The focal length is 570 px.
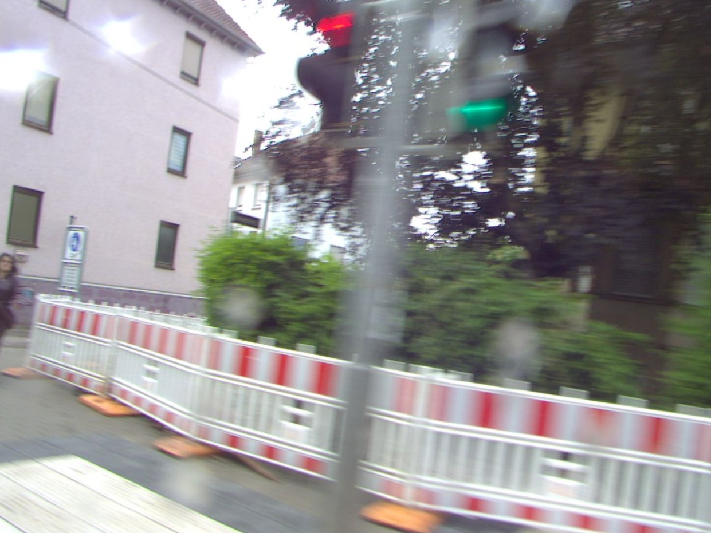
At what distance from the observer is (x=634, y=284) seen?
1047 cm

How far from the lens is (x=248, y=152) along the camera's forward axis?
30.8ft

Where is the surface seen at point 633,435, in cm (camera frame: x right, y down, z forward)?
(192, 112, 367)

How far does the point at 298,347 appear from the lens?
758 cm

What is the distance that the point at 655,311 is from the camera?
10.00m

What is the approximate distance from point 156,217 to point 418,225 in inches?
458

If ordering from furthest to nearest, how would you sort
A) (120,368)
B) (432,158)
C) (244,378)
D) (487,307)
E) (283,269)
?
(283,269) → (120,368) → (487,307) → (244,378) → (432,158)

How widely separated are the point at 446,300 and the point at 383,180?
3.61 meters

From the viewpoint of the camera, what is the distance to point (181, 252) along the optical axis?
21.0 m

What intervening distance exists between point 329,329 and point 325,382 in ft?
9.09

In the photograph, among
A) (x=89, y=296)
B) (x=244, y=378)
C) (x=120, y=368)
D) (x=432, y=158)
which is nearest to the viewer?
(x=432, y=158)

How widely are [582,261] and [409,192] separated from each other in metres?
5.14

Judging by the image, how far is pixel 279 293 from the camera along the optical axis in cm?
808

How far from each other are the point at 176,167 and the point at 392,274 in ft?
64.6

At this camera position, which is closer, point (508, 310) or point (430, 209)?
point (508, 310)

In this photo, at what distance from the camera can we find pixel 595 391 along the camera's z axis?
5175mm

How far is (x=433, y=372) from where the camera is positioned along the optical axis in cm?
615

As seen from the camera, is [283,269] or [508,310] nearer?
[508,310]

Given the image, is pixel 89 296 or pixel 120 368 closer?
pixel 120 368

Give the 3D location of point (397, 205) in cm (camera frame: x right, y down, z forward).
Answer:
(19, -26, 254)

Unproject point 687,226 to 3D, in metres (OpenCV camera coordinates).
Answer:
(5.17, -0.62, 8.44)

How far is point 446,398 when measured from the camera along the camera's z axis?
3934 mm

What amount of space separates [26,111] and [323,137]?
17216 mm
